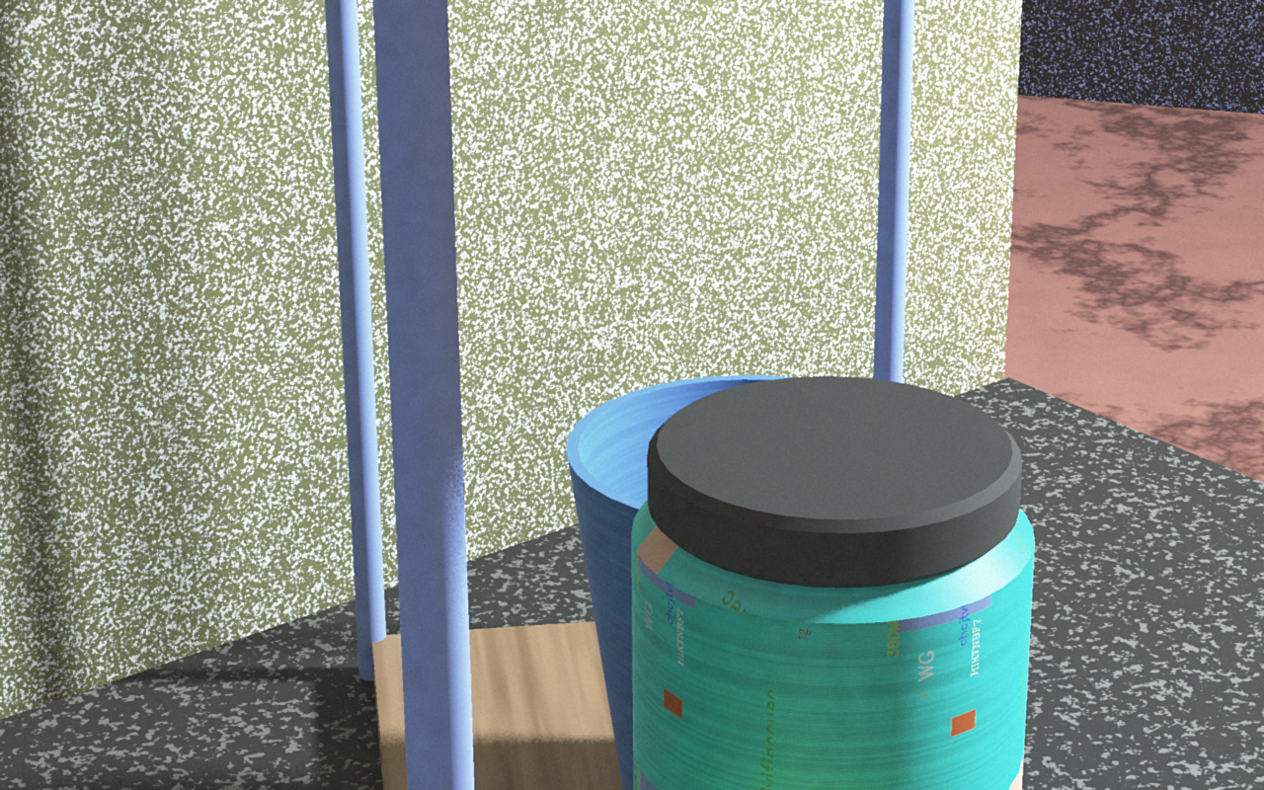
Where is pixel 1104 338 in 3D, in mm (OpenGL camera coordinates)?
(464, 56, -2779)

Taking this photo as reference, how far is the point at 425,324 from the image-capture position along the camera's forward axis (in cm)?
32.9

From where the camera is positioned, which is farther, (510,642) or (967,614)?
(510,642)

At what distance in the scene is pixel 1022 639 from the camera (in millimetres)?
584

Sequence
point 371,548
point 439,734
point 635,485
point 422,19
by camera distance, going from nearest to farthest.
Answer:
1. point 422,19
2. point 439,734
3. point 635,485
4. point 371,548

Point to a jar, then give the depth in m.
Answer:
(830, 592), 0.557 m

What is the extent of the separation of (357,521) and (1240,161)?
8.595 feet

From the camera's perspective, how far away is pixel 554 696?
2.594 ft

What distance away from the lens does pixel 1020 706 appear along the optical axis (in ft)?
1.941

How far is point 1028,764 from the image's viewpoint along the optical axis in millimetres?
779

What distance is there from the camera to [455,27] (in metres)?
0.850

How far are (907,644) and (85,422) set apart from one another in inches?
13.06

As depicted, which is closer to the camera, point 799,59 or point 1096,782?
point 1096,782

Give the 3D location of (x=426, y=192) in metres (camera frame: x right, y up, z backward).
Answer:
(-0.024, 0.023, -0.323)

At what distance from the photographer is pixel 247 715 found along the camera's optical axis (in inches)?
31.80

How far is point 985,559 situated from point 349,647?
0.320 m

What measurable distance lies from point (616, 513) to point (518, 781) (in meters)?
0.110

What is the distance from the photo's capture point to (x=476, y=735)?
77.1cm
